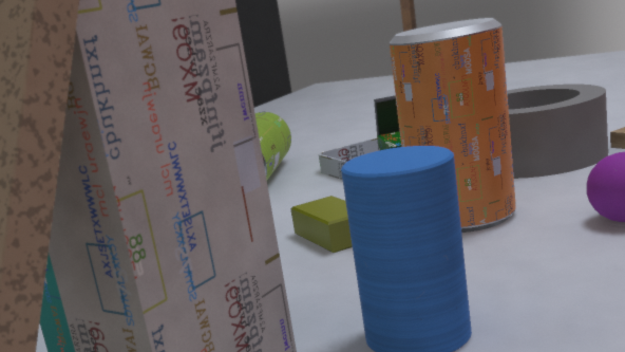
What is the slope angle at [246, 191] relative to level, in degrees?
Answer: 90
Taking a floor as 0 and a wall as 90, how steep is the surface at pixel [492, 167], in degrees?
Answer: 90
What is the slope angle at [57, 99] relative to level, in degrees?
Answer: 90
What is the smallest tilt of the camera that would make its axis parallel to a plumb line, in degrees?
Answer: 77
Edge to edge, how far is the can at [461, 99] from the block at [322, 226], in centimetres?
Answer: 2.7
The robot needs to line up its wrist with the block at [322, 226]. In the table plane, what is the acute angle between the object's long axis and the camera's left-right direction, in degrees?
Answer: 64
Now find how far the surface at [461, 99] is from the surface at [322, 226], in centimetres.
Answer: 11.2
